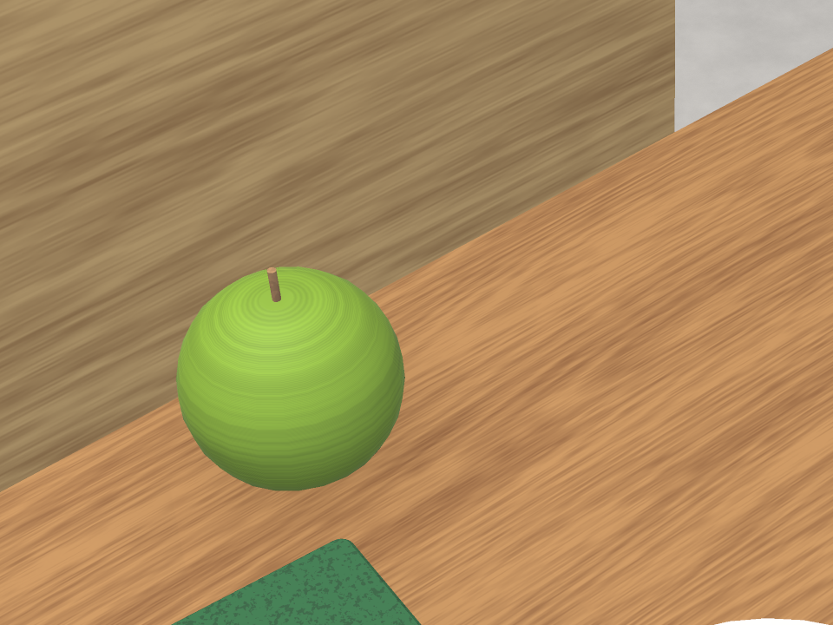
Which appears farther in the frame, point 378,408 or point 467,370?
point 467,370

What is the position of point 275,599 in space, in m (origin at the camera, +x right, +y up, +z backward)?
(-0.034, -0.069, -0.446)

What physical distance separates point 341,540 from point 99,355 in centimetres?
50.3

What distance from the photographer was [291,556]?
51.0 cm

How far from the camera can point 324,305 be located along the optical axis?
1.644 feet

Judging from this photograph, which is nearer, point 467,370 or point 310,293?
point 310,293

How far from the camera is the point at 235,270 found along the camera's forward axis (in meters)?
0.97

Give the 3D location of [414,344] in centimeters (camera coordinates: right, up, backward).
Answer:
(-0.1, -1.0, -57.2)

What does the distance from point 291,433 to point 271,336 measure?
0.087 ft

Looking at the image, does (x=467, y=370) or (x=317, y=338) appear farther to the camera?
(x=467, y=370)

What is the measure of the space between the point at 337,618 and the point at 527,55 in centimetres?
62.1

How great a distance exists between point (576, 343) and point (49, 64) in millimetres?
364

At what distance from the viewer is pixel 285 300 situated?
0.50 meters

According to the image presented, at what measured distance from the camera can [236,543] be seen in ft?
1.69

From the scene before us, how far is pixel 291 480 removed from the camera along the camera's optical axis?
19.87 inches

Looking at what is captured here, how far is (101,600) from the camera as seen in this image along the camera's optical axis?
0.50 meters

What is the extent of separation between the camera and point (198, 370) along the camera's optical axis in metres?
0.50

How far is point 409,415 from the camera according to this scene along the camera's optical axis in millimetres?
548

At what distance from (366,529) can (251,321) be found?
0.07 meters

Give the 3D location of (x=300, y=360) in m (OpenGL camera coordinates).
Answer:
(-0.031, -0.013, -0.491)
